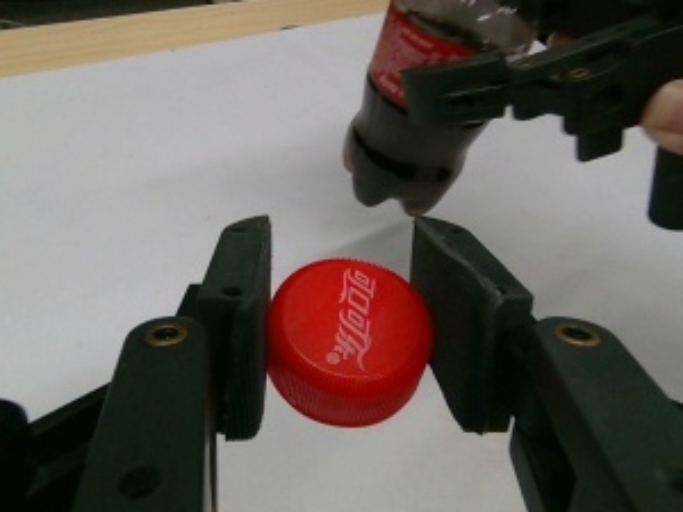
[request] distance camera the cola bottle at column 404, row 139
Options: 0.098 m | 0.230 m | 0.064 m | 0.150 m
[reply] 0.230 m
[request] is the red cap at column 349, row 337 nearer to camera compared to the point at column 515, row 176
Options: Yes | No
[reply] Yes
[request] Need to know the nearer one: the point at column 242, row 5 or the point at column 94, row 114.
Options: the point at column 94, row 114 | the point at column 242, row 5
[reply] the point at column 94, row 114
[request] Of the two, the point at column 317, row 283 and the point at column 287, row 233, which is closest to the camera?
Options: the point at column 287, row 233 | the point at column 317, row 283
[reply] the point at column 317, row 283
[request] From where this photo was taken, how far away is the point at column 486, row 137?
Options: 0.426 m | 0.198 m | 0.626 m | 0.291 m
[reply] 0.426 m
